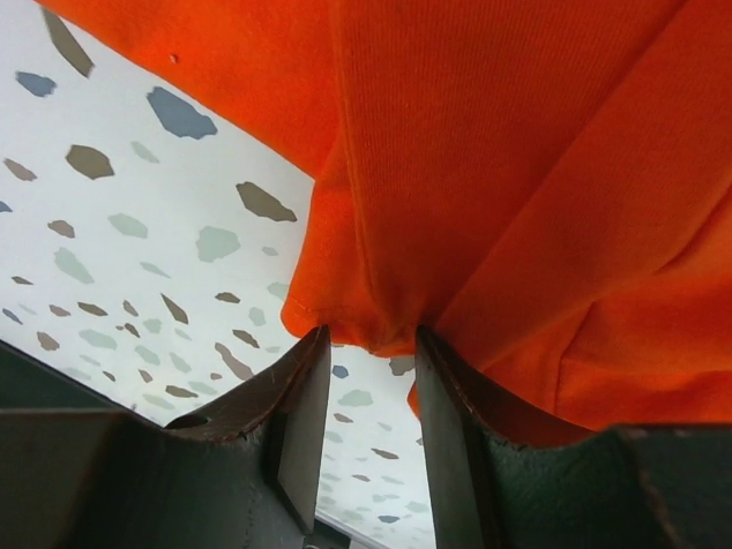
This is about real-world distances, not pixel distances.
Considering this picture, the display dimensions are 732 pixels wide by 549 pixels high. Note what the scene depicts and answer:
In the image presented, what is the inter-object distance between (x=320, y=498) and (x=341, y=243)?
26.4 centimetres

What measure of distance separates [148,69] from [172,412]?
0.223 meters

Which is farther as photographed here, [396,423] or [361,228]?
[396,423]

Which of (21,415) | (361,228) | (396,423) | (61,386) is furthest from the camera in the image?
(61,386)

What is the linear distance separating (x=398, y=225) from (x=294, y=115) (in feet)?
0.112

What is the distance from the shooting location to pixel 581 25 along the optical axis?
0.230ft

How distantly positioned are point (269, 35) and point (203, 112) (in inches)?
1.51

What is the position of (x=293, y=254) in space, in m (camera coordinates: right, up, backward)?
(-0.023, 0.007, -0.149)

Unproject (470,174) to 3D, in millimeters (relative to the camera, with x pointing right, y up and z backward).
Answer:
(22, 21, -94)

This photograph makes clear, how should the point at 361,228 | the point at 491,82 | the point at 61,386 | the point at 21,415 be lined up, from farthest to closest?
1. the point at 61,386
2. the point at 361,228
3. the point at 491,82
4. the point at 21,415

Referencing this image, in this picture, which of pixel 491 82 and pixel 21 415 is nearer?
pixel 21 415

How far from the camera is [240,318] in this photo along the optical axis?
0.601 ft

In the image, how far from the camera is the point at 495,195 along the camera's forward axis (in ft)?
0.315

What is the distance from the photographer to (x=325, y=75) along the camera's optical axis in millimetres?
94

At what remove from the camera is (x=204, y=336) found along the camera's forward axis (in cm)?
20.0

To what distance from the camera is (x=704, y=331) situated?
95 millimetres

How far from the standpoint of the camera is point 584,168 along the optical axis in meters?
0.083

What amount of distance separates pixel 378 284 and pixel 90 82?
93mm

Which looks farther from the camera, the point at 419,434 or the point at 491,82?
the point at 419,434

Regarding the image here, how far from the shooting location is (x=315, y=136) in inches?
4.17

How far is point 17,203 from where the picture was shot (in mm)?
165

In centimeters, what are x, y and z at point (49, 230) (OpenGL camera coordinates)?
(-11.9, 1.7, -17.2)

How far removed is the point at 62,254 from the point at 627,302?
0.197 meters
